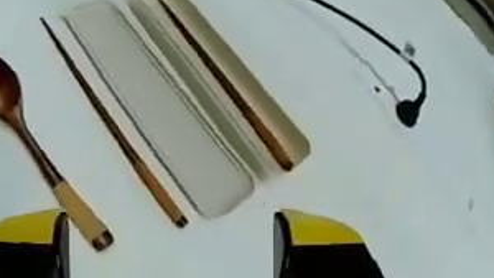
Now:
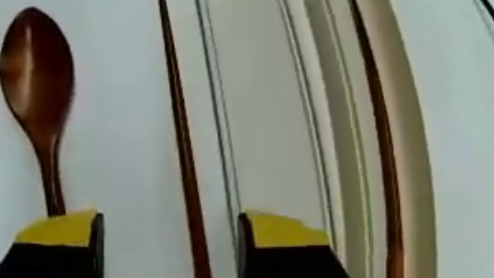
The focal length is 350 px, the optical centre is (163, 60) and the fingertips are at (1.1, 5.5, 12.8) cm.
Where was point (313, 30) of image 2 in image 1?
[142, 24]
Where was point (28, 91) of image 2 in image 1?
out of view
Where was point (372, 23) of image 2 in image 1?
[177, 9]
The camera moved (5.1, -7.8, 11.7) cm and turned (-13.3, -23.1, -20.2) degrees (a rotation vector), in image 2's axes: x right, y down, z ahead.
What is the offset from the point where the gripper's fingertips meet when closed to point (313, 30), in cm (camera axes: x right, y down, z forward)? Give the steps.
In image 1: (142, 24)
Lens distortion: significant, but it mostly cancels in the depth
With the camera's turn undone = (142, 24) rotated by (13.3, 23.1, 20.2) degrees = (320, -45)
Shift in y = -45 - 30 = -75 px
Pixels from centre = -45 - 60 = -105 px
Depth = (focal length × move down - pixels from centre × move ahead) / shift = (350 × (-7.8) - (-105) × 11.7) / (-75) = (-2730 - (-1228.5)) / (-75) = -1501.5 / (-75) = 20.0 cm
Right of the camera ≈ 9.2 cm
Down from the camera ≈ -1.8 cm
From the fingertips = (right, down, depth) - fingertips = (9.2, -1.8, 20.0) - (1.1, 5.5, 12.8) = (8.1, -7.3, 7.2) cm
Between the fingers? no
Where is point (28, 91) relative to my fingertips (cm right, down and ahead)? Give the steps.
In image 1: out of view, so can't triangulate
Depth ≈ 16.0 cm
Right of the camera ≈ -6.5 cm
Down from the camera ≈ 1.5 cm
From the fingertips = (right, down, depth) - fingertips = (-6.5, 1.5, 16.0) - (1.1, 5.5, 12.8) = (-7.6, -4.0, 3.2) cm
Between the fingers? no
